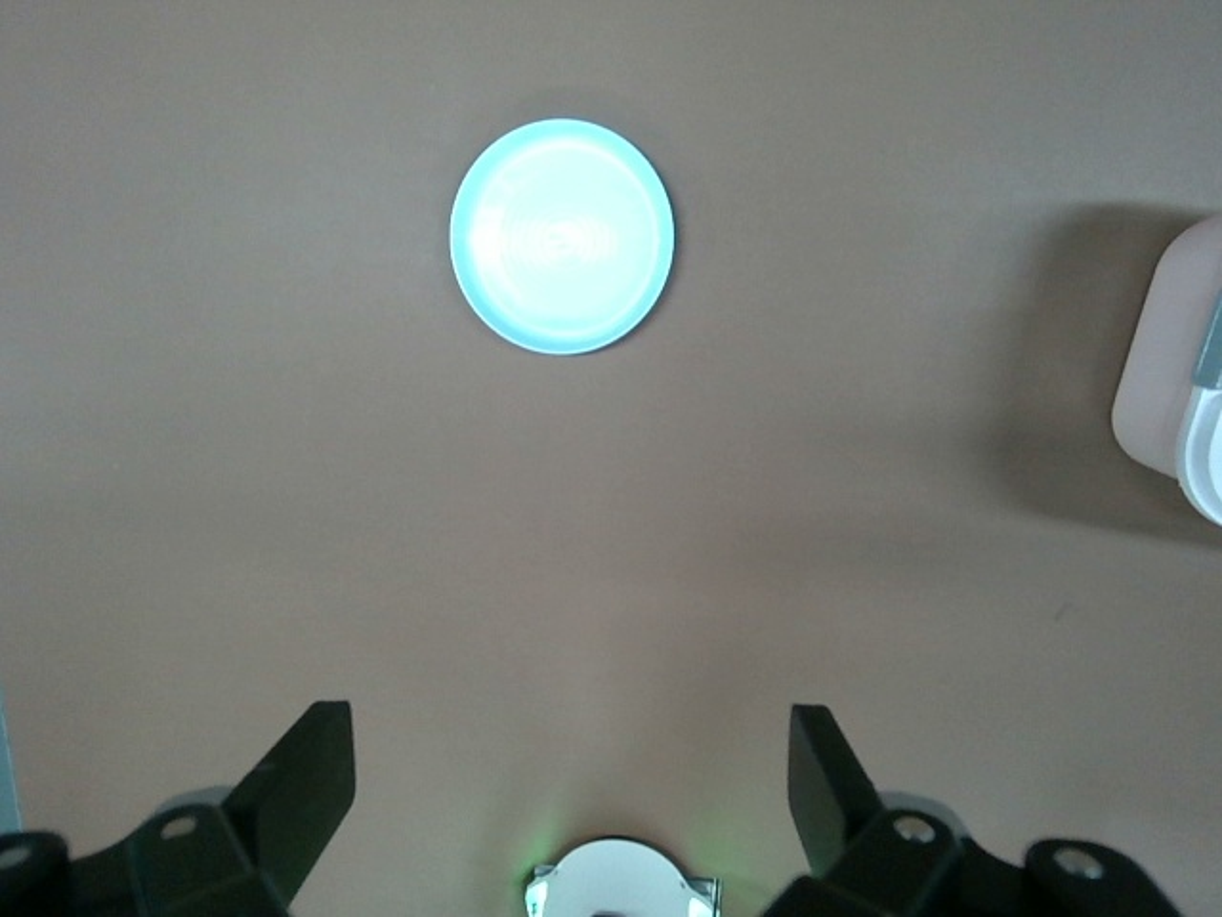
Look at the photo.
> What depth does the camera see the white box at? Roughly is fine. Tell me briefly.
It's about 20 in away.
> Find the true width of the light blue plate. Roughly is fine. Tell me briefly.
About 7 in, judging by the image.
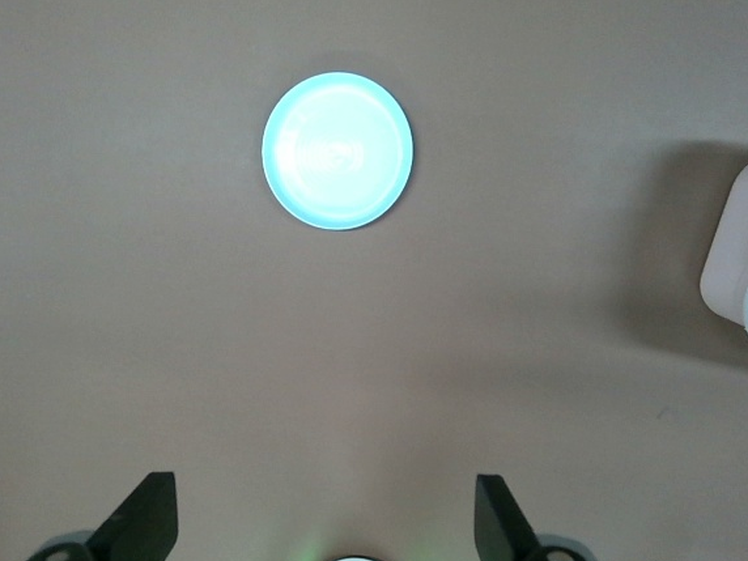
> What depth does the camera see the blue plate at? Roughly is fine. Tell me briefly.
It's about 25 in away.
> Find the true width of the blue plate. Roughly is fine. Tell me briefly.
About 7 in, judging by the image.
